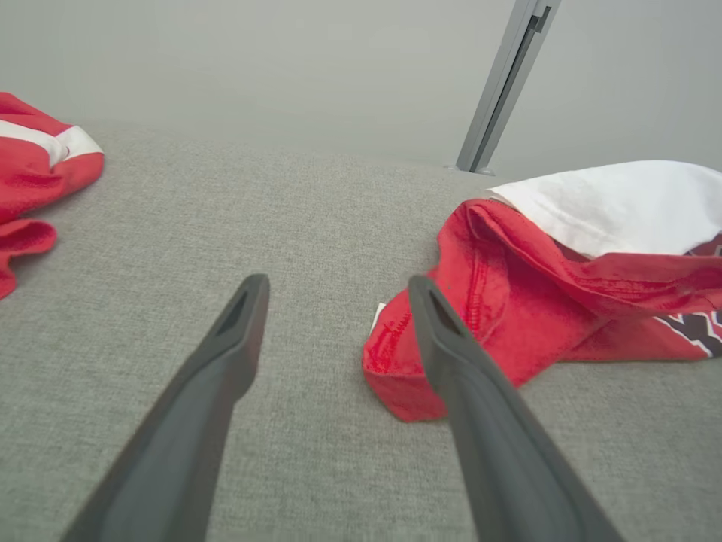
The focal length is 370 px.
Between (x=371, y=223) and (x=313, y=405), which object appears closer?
(x=313, y=405)

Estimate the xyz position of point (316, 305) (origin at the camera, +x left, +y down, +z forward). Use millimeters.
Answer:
(24, 18, 194)

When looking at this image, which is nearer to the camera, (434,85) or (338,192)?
(338,192)

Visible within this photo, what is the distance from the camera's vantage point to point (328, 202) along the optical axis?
274 millimetres

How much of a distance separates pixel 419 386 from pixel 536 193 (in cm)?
15.9

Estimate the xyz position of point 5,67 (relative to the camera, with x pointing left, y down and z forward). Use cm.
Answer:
(60.9, -34.9, 57.1)

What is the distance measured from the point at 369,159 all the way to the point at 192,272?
0.21 m

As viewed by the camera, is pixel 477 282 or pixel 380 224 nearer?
pixel 477 282

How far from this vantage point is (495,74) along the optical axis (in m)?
0.57

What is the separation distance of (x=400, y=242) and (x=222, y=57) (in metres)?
0.51

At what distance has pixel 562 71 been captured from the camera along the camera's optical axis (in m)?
0.57

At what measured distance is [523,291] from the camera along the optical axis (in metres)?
0.19

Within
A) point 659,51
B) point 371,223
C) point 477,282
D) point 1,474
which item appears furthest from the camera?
point 659,51

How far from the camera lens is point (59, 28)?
53.2cm

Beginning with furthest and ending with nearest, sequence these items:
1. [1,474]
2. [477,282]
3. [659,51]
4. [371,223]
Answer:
[659,51]
[371,223]
[477,282]
[1,474]

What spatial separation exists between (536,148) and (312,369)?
0.65 meters

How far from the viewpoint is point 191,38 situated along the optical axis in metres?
0.54

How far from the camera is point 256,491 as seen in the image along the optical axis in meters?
0.13

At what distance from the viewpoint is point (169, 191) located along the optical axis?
25.4 cm

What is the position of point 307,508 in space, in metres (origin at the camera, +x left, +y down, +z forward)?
(0.019, 0.084, 0.131)

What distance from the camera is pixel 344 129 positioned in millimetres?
632

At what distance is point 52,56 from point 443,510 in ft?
2.68

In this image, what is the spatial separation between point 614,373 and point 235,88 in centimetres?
63.3
